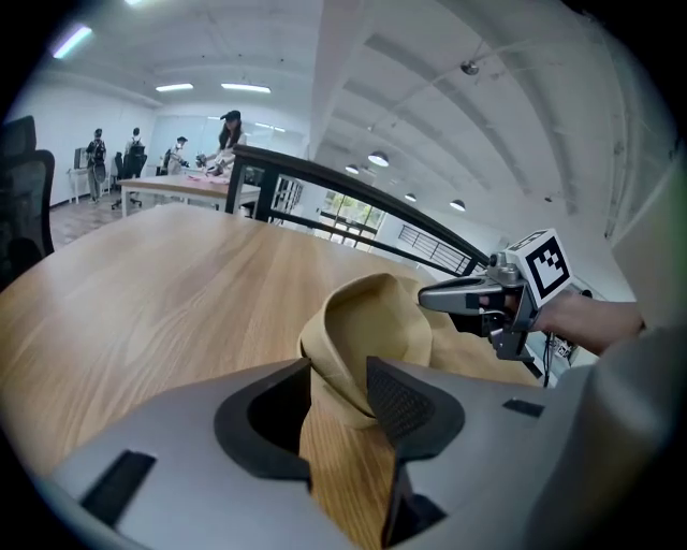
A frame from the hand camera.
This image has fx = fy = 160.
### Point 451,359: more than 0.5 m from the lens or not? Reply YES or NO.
NO

